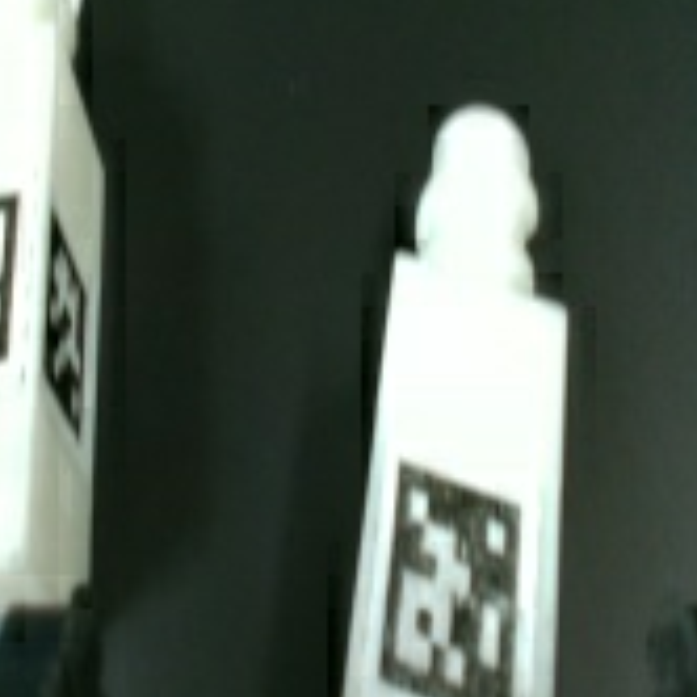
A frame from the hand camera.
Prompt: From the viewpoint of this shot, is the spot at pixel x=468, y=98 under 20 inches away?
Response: Yes

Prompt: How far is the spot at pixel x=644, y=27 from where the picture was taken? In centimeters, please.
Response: 17.0 centimeters

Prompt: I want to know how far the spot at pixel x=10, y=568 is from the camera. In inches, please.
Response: 4.1 inches

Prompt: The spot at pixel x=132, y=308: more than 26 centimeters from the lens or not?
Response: No

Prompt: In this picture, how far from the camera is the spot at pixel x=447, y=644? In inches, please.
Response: 4.0 inches

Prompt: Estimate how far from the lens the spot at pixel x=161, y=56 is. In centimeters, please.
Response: 16.5 centimeters

